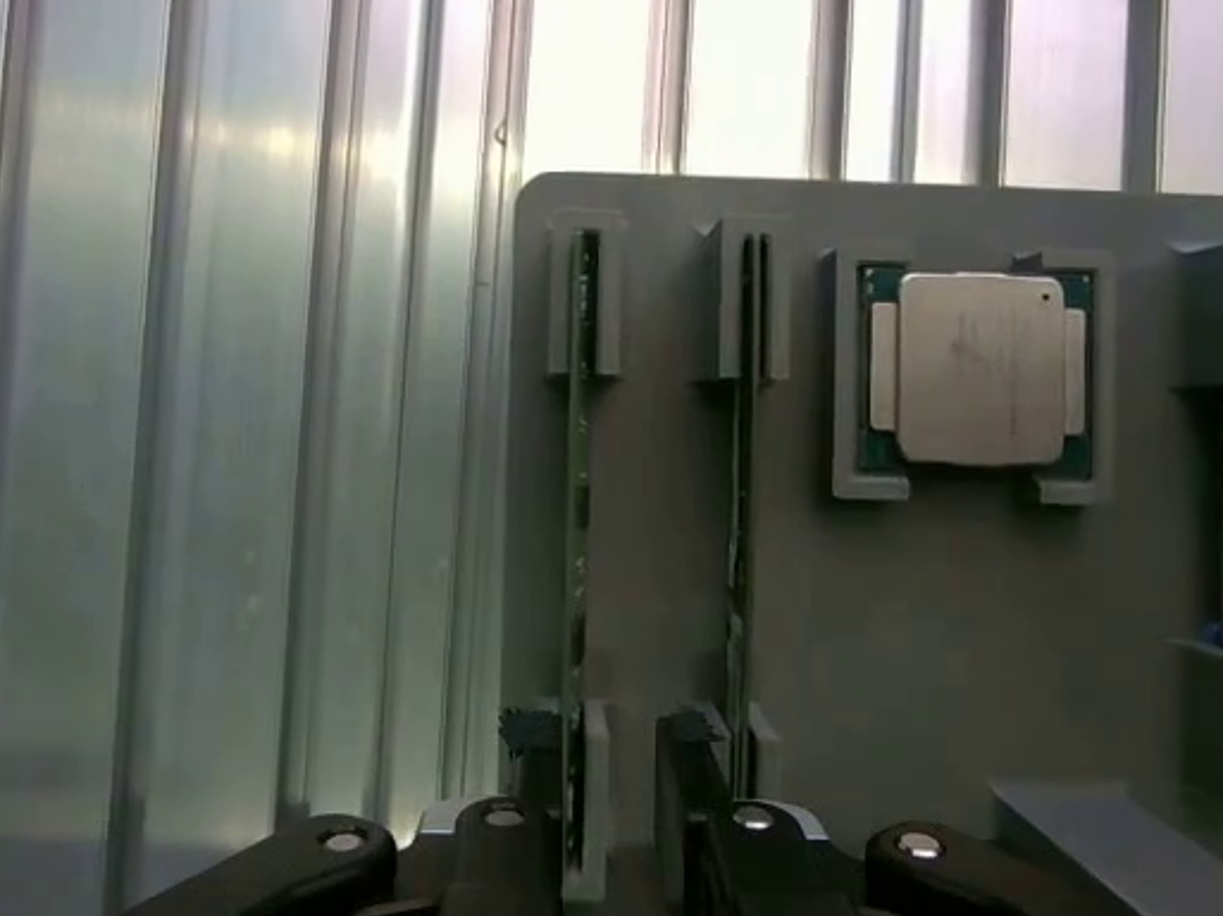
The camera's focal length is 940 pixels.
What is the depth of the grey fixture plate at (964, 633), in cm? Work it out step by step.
Physical span ≈ 17.0 cm
Edges: (508, 506), (1218, 529)
Span in the image = √((1218 - 508)² + (529 - 506)²) = 710 px
Depth = focal length · physical span / span in the image = 940 · 17.0 / 710 = 22.5 cm
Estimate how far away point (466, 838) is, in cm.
10.3
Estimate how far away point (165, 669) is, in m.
0.223
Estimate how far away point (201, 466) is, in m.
0.225
